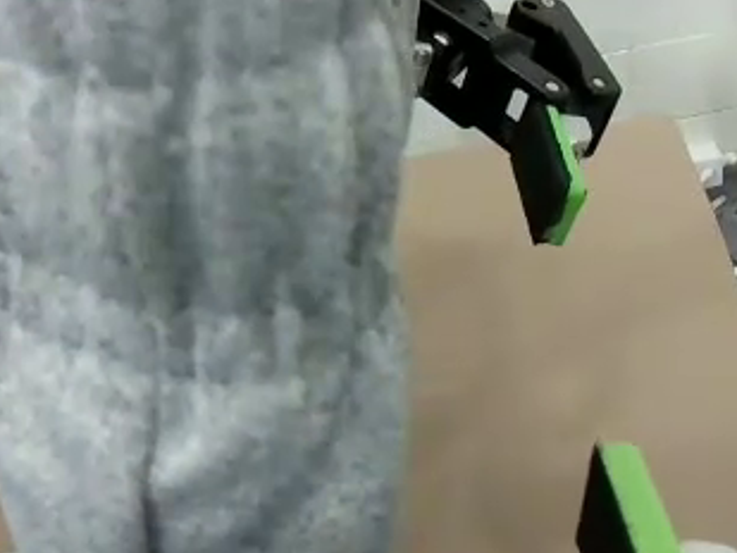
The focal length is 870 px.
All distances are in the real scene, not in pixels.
Input: How far apart, point to point, are the point at column 497, row 170 and the point at column 502, row 523? Answer in a sentence.
Output: My estimate is 0.357 m.
Input: I'm wondering how far the point at column 692, row 213 is from the point at column 673, row 406. Tell me briefly.
Output: Roughly 0.194 m.
Input: Give me the range from the camera to the point at column 559, row 458. Tell me briefly.
Output: About 0.513 m from the camera.
Input: Does the point at column 502, row 523 sit beyond the 0.7 m mark from the camera? Yes or no?
Output: No
Input: Find how much deeper the point at column 497, row 170 is than the point at column 692, row 213 in this image. Answer in a sentence.
Output: The gap is 0.105 m.
Input: Given 0.26 m, is the point at column 442, row 327 nearer the camera than that? Yes or no?
Output: No
Input: What distance is the point at column 666, row 396 from the camera at? Tell me briefly.
Output: 0.528 m, roughly.
Input: Depth to the point at column 673, row 406, please. Answer in a sentence.
Output: Its depth is about 0.519 m.
